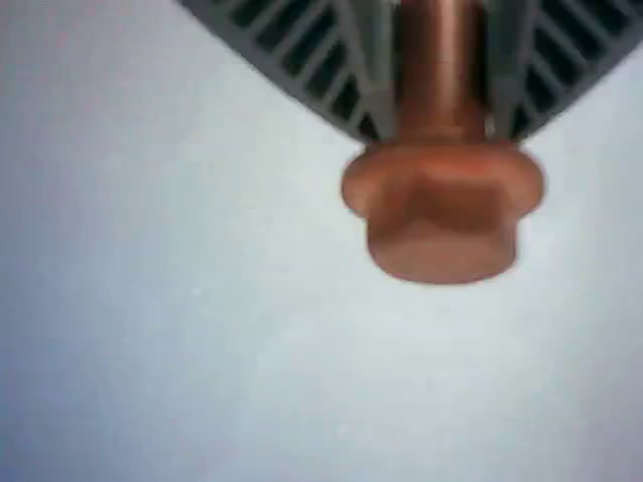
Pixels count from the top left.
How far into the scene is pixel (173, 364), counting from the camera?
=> around 21.3 centimeters
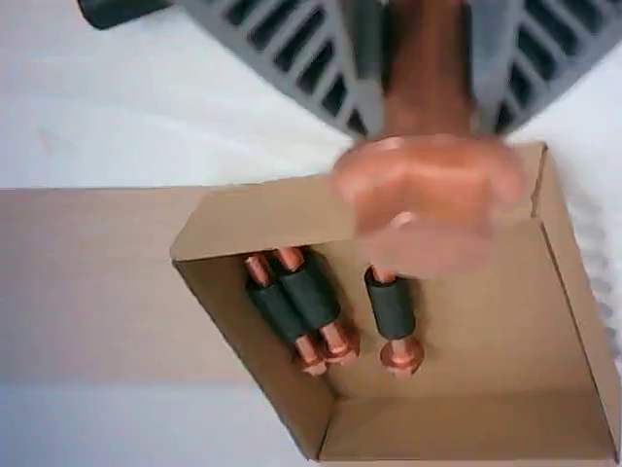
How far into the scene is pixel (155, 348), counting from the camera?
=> around 33.6 centimeters
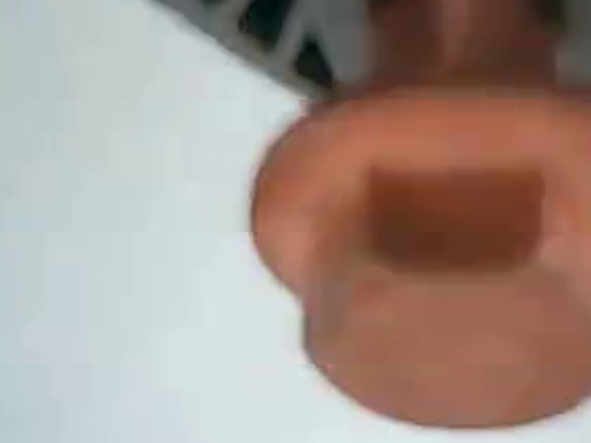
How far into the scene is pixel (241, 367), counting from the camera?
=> around 18.6 centimeters
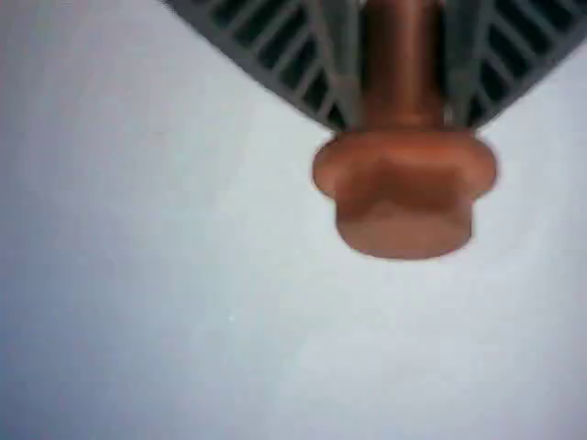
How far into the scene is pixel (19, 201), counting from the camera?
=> around 21.8 centimeters
